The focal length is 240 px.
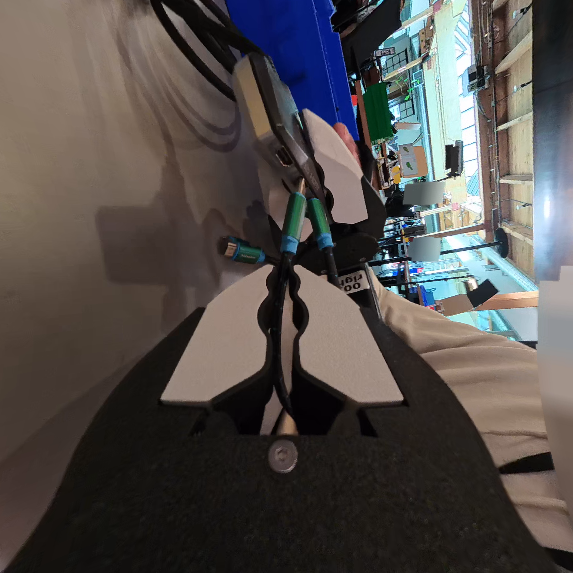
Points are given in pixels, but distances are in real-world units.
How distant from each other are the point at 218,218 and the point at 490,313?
585.5 cm

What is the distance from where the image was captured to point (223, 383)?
6.7 cm

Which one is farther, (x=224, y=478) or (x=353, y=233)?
(x=353, y=233)

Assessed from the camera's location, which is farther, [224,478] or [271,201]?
[271,201]

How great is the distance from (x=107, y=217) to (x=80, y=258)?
0.101 ft

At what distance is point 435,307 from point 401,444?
9.785ft

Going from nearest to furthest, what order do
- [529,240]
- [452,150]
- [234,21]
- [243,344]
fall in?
[243,344]
[234,21]
[452,150]
[529,240]

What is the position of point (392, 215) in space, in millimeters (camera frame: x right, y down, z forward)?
(1451, -972, 3335)

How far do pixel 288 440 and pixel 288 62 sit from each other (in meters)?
0.39

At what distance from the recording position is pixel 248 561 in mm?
37

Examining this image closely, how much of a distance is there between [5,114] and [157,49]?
5.58 inches

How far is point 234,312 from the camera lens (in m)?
0.09

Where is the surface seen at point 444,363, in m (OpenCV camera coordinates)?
(0.264, 0.128, 0.410)

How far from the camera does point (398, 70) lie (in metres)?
4.70

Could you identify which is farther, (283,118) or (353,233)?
(353,233)

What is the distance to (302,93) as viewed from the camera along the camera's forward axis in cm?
30.0

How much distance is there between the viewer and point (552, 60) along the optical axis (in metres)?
2.74

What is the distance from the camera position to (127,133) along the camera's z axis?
0.539ft

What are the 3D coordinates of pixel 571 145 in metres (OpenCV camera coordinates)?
(3.284, -1.626, 2.813)

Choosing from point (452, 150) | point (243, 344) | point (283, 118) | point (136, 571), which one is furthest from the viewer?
point (452, 150)

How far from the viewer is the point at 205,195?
22.3 centimetres

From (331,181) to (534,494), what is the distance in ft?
1.29

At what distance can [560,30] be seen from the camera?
2611mm
